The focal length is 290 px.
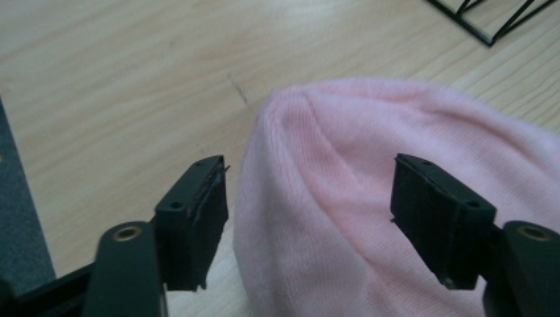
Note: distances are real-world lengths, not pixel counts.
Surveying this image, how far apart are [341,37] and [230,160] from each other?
12.5 centimetres

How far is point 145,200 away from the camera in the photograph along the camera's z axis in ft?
0.581

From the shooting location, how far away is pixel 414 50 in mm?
207

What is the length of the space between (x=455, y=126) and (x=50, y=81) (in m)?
0.291

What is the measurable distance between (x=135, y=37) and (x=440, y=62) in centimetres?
23.3

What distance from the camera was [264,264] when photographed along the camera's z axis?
6.07 inches

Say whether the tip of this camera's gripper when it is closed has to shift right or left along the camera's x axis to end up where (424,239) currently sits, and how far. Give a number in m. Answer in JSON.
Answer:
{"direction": "right", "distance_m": 0.033}

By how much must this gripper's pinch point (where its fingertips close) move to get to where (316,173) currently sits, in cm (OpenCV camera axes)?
(1.2, 0.2, 5.9)

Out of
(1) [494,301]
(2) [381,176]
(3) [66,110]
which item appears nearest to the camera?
(1) [494,301]

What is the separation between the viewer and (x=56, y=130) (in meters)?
0.200

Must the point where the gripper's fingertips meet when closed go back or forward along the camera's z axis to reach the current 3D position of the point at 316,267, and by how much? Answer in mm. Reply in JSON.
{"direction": "forward", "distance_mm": 31}

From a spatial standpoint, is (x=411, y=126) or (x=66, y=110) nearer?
(x=411, y=126)

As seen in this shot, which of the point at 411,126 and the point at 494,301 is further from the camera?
the point at 411,126

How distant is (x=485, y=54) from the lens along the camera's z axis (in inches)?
7.94

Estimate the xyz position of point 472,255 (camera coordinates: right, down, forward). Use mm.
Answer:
(48, 24, 71)

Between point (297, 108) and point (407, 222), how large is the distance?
105 mm

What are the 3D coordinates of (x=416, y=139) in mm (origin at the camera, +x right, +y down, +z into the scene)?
(84, -12, 176)

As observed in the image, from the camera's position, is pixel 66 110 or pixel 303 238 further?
pixel 66 110

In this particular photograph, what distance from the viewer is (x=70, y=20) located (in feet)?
0.789

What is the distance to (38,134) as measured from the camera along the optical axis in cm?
20.0

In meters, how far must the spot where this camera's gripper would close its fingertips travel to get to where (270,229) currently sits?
0.056

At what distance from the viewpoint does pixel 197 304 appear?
0.154m

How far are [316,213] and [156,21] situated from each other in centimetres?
20.2

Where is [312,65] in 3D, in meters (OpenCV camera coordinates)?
(0.023, -0.068, 0.207)

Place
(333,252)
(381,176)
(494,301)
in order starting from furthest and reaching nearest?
(381,176), (333,252), (494,301)

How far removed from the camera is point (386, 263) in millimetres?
152

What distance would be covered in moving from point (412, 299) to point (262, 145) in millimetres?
116
